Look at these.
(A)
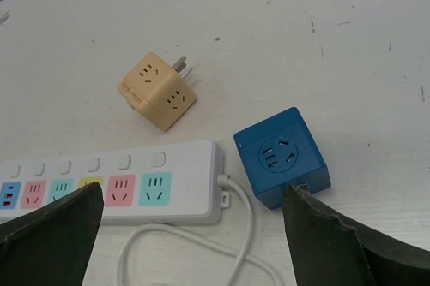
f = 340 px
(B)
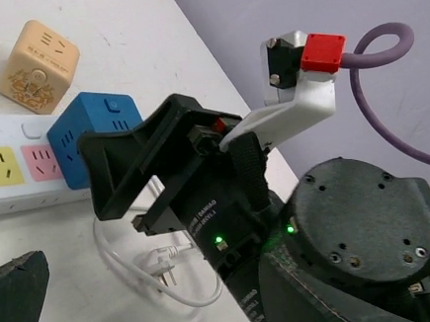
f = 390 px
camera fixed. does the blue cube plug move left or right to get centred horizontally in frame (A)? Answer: left
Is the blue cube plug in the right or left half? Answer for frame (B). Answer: left
